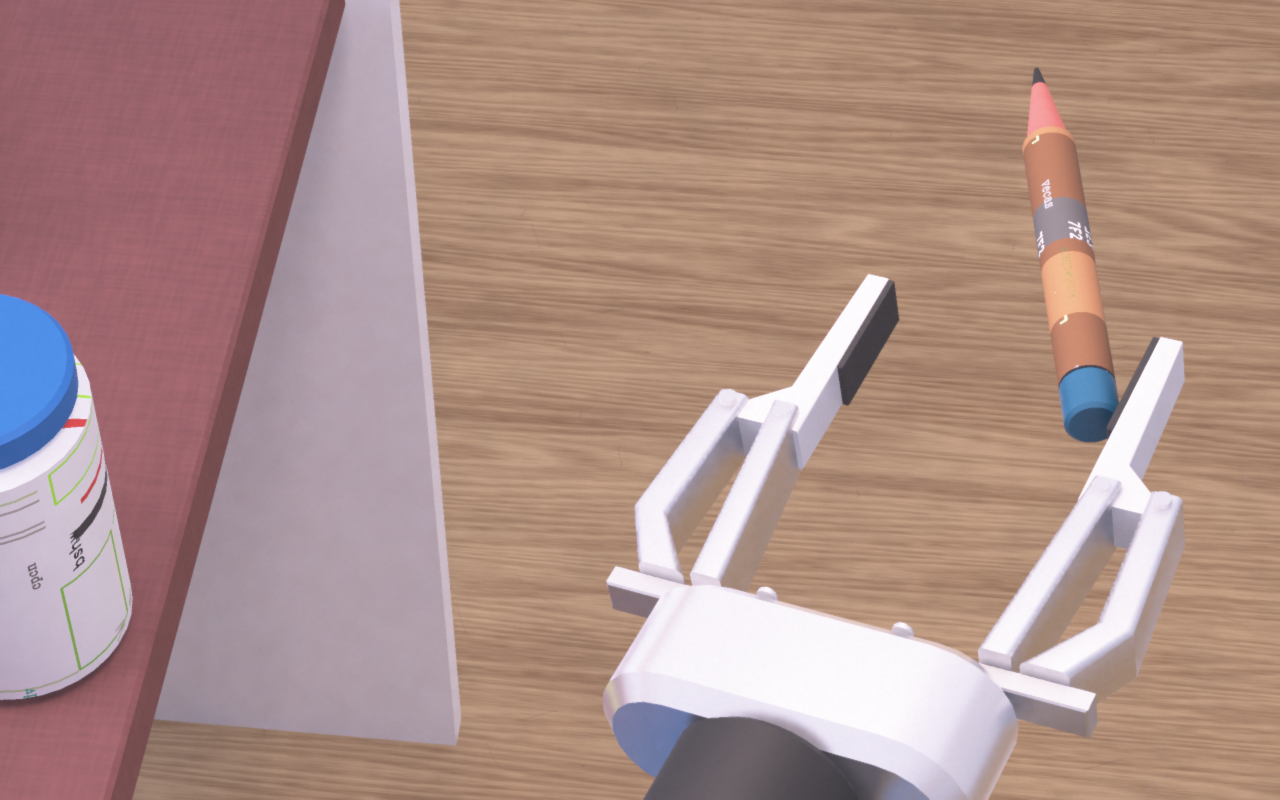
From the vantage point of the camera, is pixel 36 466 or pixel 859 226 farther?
pixel 859 226

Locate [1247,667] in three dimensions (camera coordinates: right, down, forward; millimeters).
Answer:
(368, 162, 1926)

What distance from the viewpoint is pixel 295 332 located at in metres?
1.639

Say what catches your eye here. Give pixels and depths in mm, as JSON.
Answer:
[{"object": "marker", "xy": [1068, 272], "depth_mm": 808}]

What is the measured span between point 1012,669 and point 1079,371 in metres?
0.095

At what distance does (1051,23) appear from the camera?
232.5 cm

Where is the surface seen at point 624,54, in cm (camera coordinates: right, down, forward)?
(-1.1, -25.1, 230.7)

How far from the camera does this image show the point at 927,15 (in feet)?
7.651

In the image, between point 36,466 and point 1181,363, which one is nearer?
point 1181,363

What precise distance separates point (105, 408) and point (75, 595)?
0.139 meters

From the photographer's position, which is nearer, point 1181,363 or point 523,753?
point 1181,363

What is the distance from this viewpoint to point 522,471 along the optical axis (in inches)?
80.24

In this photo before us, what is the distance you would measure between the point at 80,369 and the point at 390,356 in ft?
1.904

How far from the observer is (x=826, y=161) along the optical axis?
2229 mm

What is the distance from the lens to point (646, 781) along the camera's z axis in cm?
187.4

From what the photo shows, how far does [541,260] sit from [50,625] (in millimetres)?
1099

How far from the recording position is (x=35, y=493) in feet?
3.418

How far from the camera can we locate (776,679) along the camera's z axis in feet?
2.327
